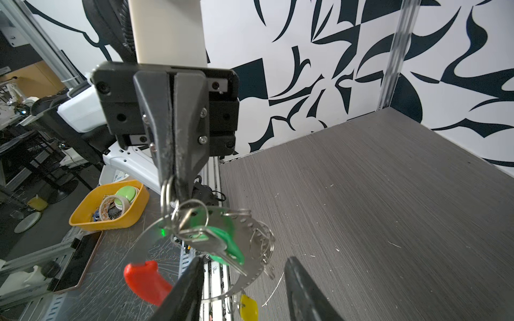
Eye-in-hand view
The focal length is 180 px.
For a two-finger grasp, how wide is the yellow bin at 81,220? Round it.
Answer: Approx. 26 cm
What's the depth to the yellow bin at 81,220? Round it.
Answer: Approx. 63 cm
